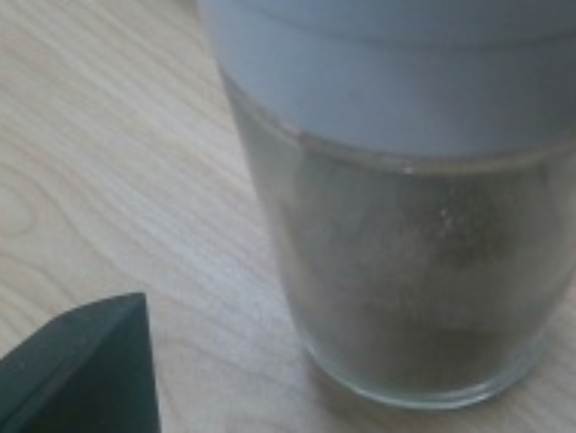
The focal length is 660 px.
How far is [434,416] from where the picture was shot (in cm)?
11.9

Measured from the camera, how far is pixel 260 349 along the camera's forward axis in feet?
0.439

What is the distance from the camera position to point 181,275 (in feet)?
0.487

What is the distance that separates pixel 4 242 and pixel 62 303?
0.080 feet

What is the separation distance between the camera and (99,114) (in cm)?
18.6

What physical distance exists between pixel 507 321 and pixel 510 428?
2.4cm

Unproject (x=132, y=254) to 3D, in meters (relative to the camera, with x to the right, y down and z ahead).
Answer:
(-0.034, 0.009, 0.154)

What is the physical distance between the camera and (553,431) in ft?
0.370

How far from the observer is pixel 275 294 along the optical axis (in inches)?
5.57

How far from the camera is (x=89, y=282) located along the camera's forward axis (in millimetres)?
151

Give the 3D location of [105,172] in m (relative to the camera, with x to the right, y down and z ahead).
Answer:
(-0.044, -0.010, 0.172)

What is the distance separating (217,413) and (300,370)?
0.057ft

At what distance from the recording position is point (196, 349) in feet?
0.447

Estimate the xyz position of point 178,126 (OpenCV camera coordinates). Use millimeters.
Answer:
(-27, -23, 178)

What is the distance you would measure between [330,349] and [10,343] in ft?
0.229

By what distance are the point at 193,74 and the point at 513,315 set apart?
0.119 metres

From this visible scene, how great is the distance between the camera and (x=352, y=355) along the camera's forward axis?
0.380ft

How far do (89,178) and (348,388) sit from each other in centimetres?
8.6
